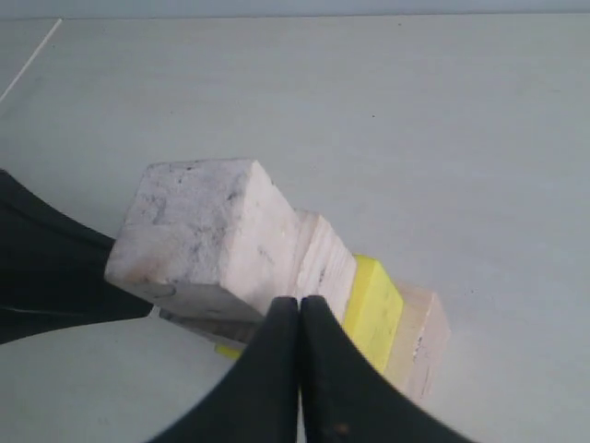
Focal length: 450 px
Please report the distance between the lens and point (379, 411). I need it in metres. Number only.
0.068
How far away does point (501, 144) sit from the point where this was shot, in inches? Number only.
13.8
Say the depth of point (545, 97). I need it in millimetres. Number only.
355
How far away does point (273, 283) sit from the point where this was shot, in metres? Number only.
0.143
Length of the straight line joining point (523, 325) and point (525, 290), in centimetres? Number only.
2.3
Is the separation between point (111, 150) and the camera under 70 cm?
Yes.
